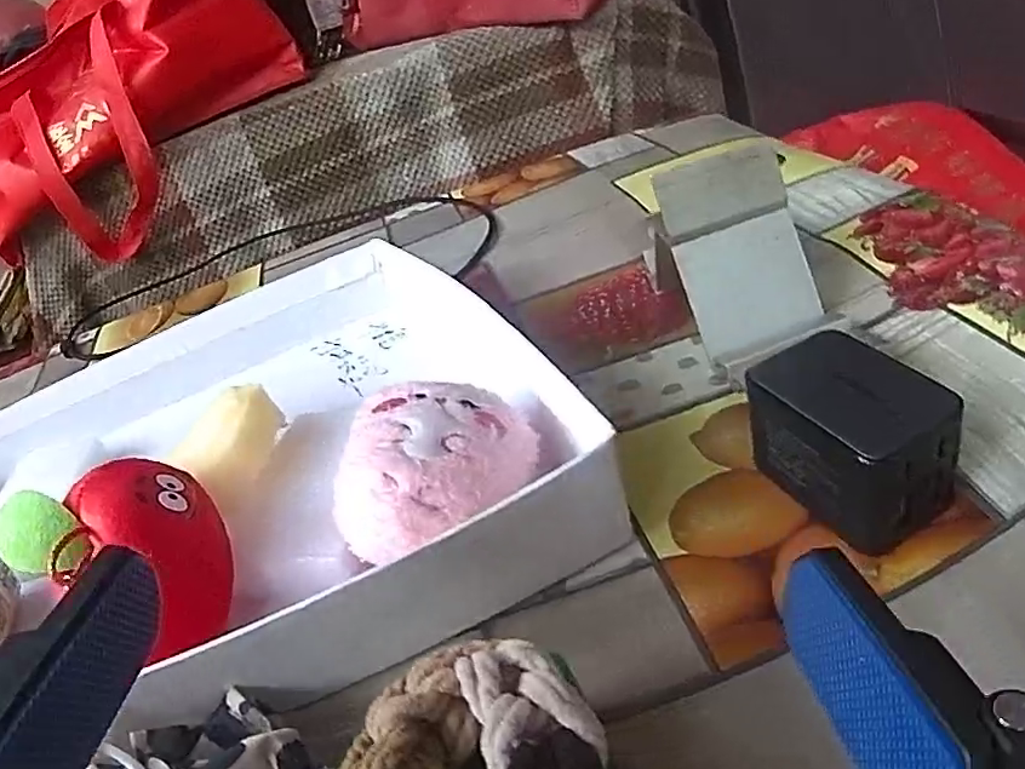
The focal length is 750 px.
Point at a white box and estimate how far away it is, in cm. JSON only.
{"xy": [430, 555], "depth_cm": 18.9}
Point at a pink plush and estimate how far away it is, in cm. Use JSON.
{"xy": [436, 470], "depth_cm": 21.2}
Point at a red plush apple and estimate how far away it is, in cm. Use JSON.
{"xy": [171, 526], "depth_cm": 20.6}
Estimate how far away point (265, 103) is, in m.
0.68
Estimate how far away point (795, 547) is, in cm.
19.9
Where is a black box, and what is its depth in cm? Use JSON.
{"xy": [857, 434], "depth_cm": 18.0}
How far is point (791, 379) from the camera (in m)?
0.21
